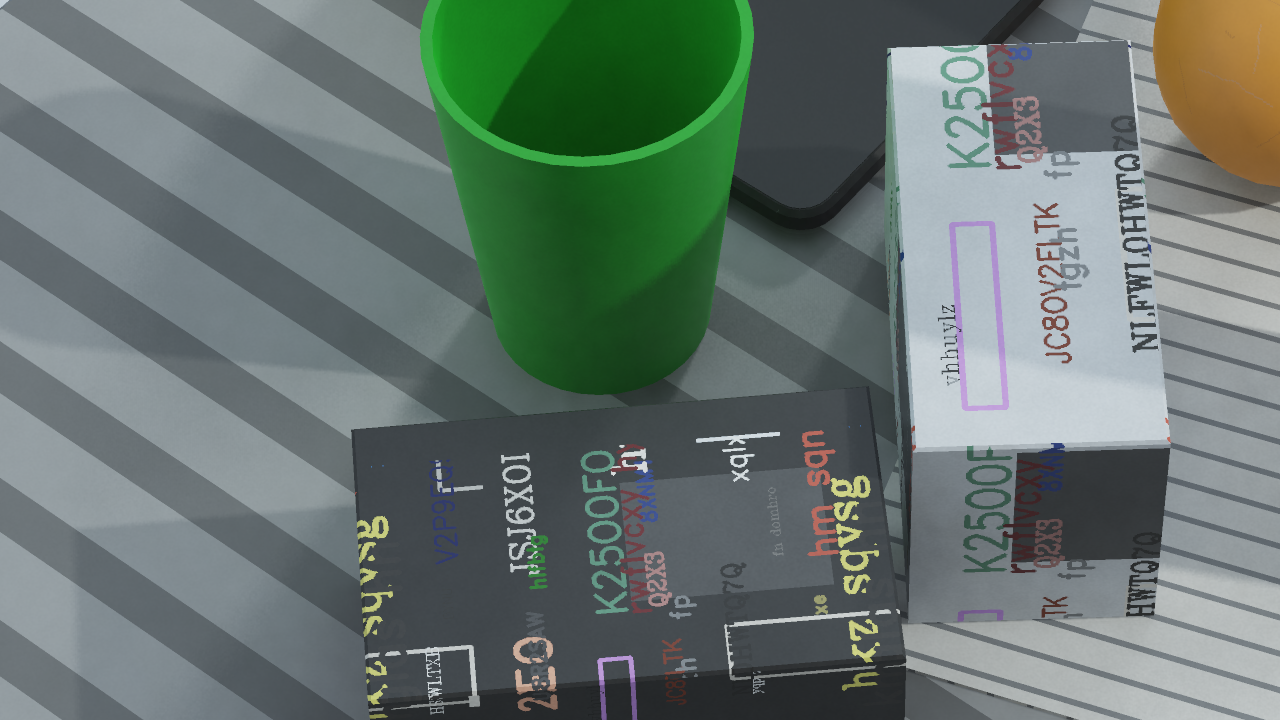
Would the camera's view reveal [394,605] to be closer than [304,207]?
Yes

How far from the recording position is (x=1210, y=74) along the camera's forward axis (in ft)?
4.263

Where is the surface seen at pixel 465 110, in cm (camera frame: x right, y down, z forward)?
(-4.3, -6.2, 127.4)

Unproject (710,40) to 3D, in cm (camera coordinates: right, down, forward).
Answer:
(1.7, -7.9, 126.6)

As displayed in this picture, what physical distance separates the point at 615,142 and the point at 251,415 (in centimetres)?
11.6

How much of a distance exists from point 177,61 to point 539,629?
0.836 ft

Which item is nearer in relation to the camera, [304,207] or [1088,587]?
[1088,587]

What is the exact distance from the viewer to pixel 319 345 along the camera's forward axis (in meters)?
1.320

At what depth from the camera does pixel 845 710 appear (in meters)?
1.201

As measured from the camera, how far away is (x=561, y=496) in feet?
3.983

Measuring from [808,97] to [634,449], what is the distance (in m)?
0.165

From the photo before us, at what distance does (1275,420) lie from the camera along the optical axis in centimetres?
129.6

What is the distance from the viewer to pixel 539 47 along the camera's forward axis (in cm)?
128.7

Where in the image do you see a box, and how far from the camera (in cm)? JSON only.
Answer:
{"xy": [1023, 333], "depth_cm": 122.2}

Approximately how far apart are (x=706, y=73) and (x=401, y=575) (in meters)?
0.160

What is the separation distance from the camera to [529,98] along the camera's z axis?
129.8 centimetres

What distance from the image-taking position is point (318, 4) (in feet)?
4.554

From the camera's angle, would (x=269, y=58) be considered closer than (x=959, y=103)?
No
